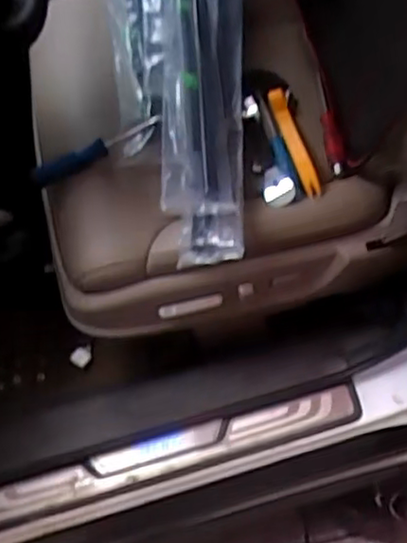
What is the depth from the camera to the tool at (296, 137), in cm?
92.6
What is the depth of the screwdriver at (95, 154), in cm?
82.8
